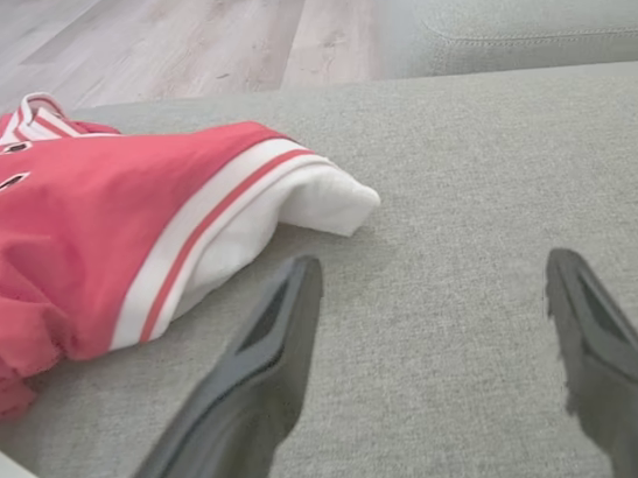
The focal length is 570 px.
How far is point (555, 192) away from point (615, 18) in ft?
1.462

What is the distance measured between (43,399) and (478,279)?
174mm

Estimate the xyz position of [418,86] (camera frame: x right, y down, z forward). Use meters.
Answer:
(0.073, -0.114, 0.417)

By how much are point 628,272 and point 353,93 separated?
0.822 ft

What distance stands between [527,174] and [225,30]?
1.654 metres

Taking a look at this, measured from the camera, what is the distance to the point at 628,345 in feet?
0.246

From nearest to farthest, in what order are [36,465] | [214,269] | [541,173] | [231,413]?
[231,413]
[36,465]
[214,269]
[541,173]

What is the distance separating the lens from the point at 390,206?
289 mm

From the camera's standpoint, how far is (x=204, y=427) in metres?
0.074

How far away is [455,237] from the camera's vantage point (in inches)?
10.32

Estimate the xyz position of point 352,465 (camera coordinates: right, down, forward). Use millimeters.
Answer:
(11, 75, 191)

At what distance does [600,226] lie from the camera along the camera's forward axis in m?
0.250

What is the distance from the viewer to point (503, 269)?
0.241 metres

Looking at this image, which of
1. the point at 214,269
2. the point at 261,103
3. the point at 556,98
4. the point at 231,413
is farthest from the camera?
the point at 261,103

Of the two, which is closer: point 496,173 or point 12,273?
point 12,273

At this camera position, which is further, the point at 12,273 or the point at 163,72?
the point at 163,72

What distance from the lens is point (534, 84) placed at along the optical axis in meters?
0.391

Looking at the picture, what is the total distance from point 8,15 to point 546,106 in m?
2.257

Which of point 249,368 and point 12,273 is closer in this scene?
point 249,368

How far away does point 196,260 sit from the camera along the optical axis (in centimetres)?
24.1

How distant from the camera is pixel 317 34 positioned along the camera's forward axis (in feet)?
5.530

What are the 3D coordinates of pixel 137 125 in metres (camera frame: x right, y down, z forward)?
(-0.124, -0.080, 0.423)

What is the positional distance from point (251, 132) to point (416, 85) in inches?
8.77
